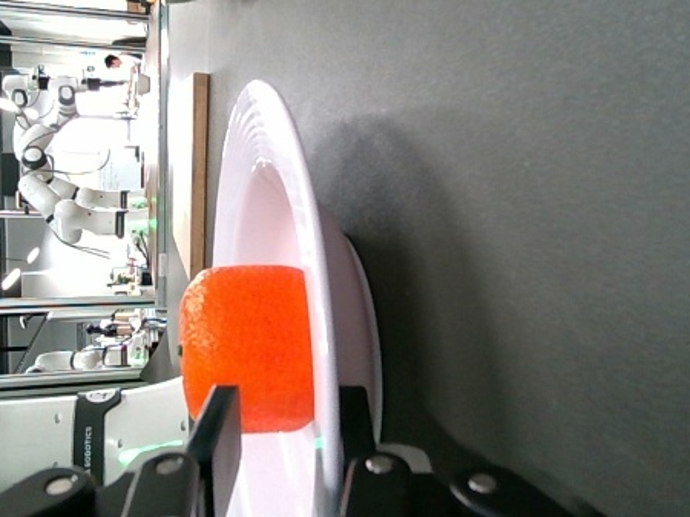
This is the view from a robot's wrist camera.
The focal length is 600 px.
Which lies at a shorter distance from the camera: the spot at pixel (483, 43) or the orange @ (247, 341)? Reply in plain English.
Between the spot at pixel (483, 43) and the orange @ (247, 341), the one that comes first in depth is the spot at pixel (483, 43).
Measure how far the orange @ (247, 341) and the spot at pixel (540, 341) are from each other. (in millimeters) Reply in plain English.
Straight-line distance, the orange @ (247, 341) to the spot at pixel (540, 341): 110 mm.
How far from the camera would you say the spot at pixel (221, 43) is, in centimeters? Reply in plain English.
Seen from the camera, the spot at pixel (221, 43) lies at a depth of 53.0 cm.
